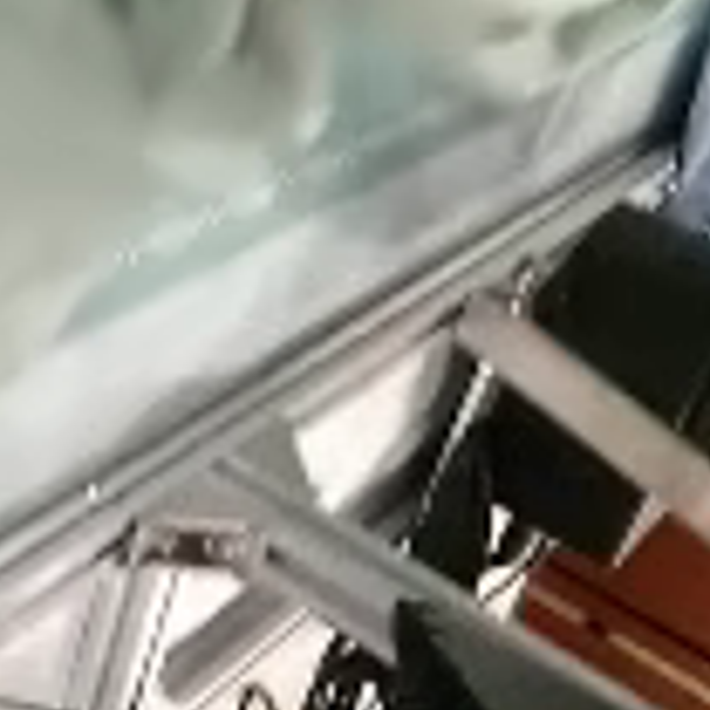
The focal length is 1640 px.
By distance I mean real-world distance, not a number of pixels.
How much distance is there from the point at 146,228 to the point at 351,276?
141mm

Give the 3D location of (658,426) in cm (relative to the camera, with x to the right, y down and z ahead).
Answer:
(9.9, 2.4, 55.8)

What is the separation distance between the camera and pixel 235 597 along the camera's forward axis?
571 millimetres

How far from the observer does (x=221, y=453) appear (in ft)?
1.521

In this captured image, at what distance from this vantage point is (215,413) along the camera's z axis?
47.3 cm

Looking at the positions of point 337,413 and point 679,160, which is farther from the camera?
point 679,160

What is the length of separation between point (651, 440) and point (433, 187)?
0.360 ft

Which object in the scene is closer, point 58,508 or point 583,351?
point 58,508

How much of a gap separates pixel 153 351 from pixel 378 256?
0.423ft

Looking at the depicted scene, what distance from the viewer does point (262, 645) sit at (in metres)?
0.614

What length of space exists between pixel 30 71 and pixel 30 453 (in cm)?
10.9

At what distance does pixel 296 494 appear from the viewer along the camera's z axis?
0.458 m

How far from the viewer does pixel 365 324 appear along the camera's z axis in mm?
547

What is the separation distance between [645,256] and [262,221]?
26.7cm

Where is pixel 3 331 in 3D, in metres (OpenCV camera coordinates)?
(-0.076, -0.005, 0.351)

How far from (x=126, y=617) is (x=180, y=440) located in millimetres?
61

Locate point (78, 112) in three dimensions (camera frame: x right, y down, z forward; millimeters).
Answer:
(-57, -50, 335)

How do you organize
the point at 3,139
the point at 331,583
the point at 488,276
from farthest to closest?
the point at 488,276 → the point at 331,583 → the point at 3,139

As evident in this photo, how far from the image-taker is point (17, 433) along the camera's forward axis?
377mm

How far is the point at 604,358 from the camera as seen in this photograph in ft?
2.121

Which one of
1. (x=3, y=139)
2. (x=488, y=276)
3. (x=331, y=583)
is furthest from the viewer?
(x=488, y=276)

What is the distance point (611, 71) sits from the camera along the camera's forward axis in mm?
655
